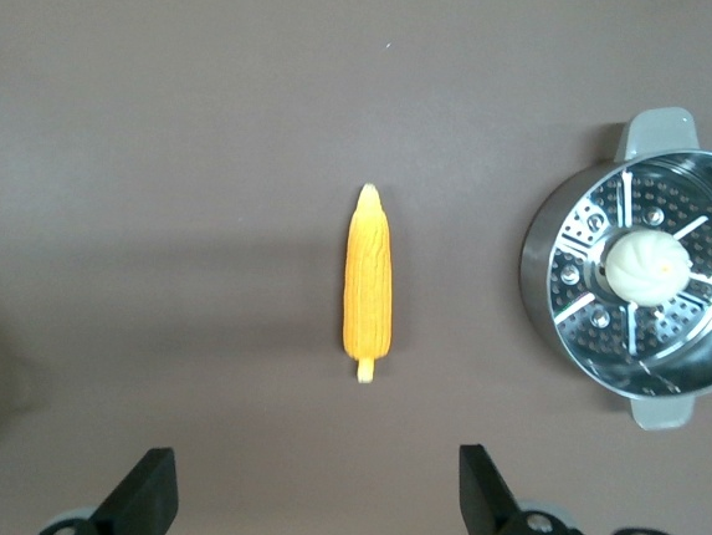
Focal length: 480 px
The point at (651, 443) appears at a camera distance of 55.1 centimetres.
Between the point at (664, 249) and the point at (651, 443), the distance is 23.9 centimetres.
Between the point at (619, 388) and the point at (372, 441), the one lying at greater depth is the point at (372, 441).
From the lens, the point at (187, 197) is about 51.5 centimetres away.
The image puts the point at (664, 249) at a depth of 47.0 centimetres.
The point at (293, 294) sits 53.0 centimetres from the camera.
